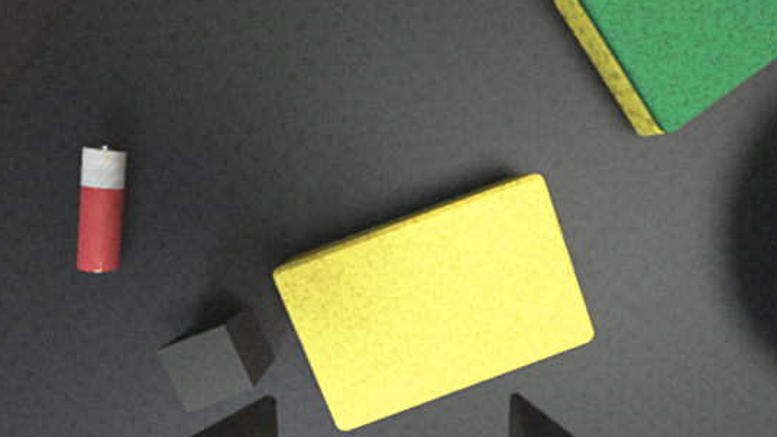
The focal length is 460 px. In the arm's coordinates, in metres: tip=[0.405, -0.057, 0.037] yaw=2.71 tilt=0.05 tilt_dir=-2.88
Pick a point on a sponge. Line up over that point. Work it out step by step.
Sponge: at (434, 300)
Going straight down, the gripper lands at: (405, 310)
Error right in the picture ≈ 0.012 m
Error up in the picture ≈ 0.005 m
Picture right, in the arm's axes = (cos(yaw), sin(yaw)) = (cos(2.71), sin(2.71)) = (-0.908, 0.418)
Picture up, in the arm's axes = (-sin(yaw), cos(yaw)) = (-0.418, -0.908)
Move = error right × picture right + error up × picture up = 0.012 × (-0.908, 0.418) + 0.005 × (-0.418, -0.908) = (-0.013, 0.000) m
Goal = tip + move = (0.405, -0.057) + (-0.013, 0.000) = (0.392, -0.057) m
Distance to move = √((-0.013)² + 0.000²) = 0.013 m
Already lined up (within 0.02 m)? 0.013 < 0.02, so yes
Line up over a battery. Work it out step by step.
Battery: at (102, 209)
Going straight down, the gripper lands at: (405, 310)
Error right in the picture ≈ -0.122 m
Error up in the picture ≈ 0.040 m
Picture right, in the arm's axes = (cos(yaw), sin(yaw)) = (cos(2.71), sin(2.71)) = (-0.908, 0.418)
Picture up, in the arm's axes = (-sin(yaw), cos(yaw)) = (-0.418, -0.908)
Move = error right × picture right + error up × picture up = -0.122 × (-0.908, 0.418) + 0.040 × (-0.418, -0.908) = (0.094, -0.087) m
Goal = tip + move = (0.405, -0.057) + (0.094, -0.087) = (0.499, -0.144) m
Distance to move = √(0.094² + (-0.087)²) = 0.128 m
Already lined up (within 0.02 m)? 0.128 ≥ 0.02, so no
